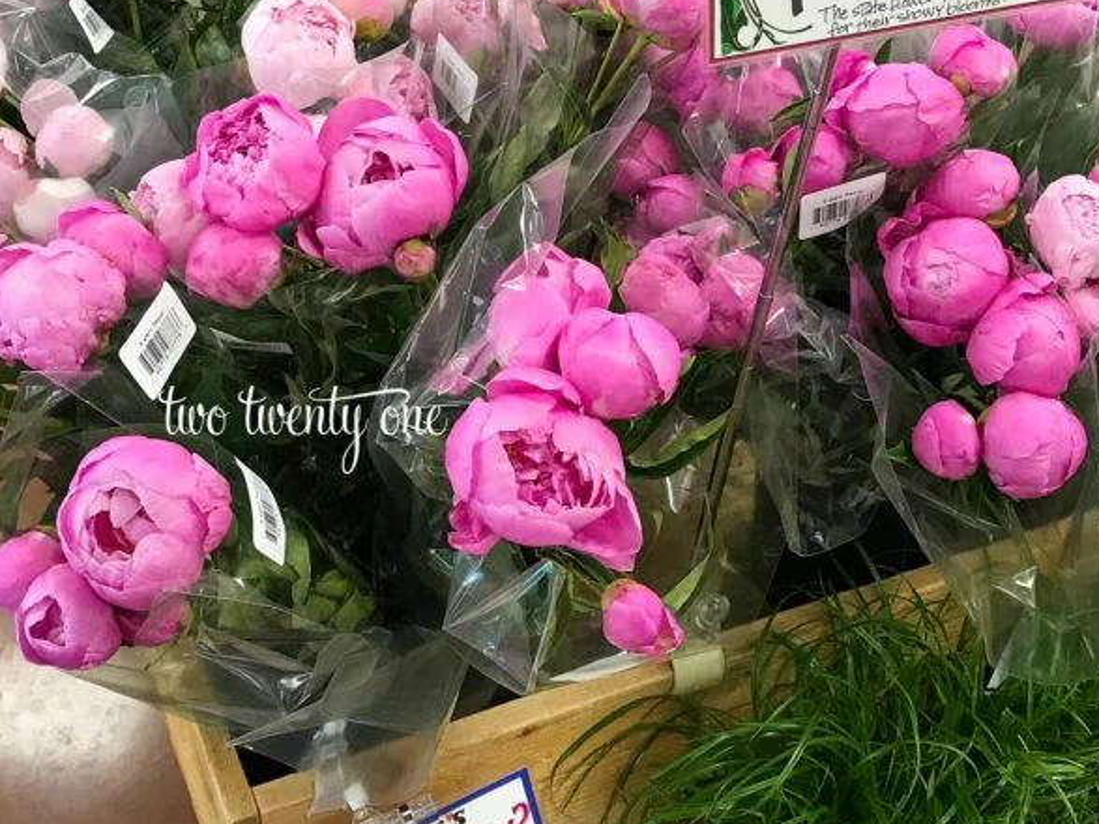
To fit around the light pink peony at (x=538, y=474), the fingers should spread 9.7 centimetres.
